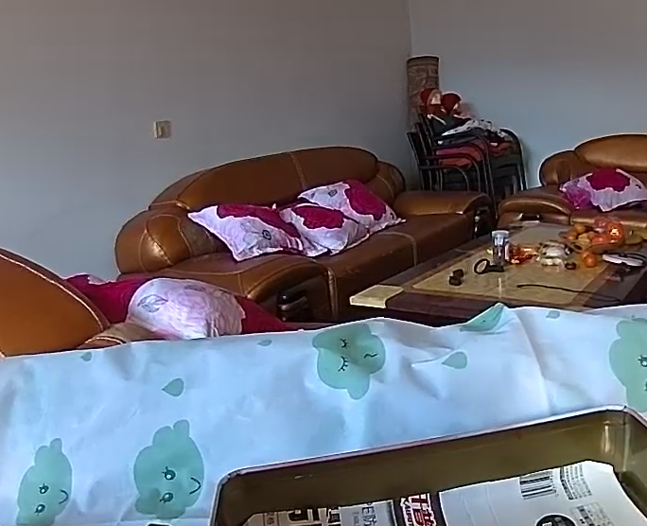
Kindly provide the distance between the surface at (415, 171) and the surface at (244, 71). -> Approx. 1.74 meters.
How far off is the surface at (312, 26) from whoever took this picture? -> Approx. 3.75 meters.
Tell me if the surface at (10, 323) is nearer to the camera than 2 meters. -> Yep.
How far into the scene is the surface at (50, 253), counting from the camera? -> Approx. 2.45 meters.
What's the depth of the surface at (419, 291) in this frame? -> Approx. 1.75 meters.
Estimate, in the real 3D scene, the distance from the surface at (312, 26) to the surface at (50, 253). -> Approx. 2.30 meters.
